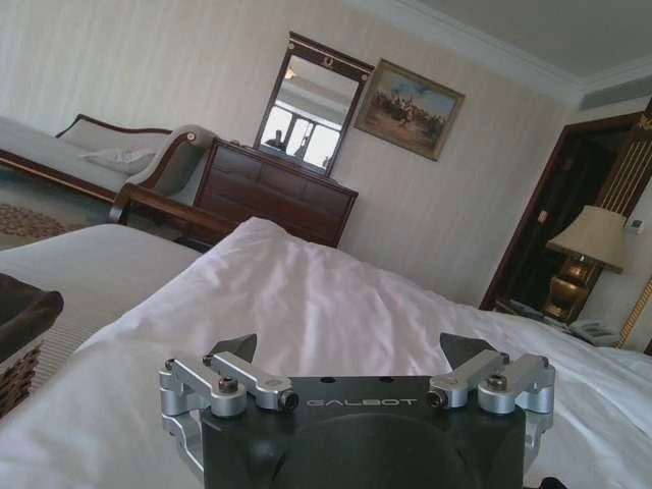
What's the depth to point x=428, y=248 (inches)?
143.5in

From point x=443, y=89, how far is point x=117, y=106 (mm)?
2707mm

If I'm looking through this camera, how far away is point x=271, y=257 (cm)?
112.9cm

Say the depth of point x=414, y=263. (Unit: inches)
144.3in

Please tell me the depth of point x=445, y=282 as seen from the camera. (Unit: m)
3.712m

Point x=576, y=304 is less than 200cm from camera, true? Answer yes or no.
no

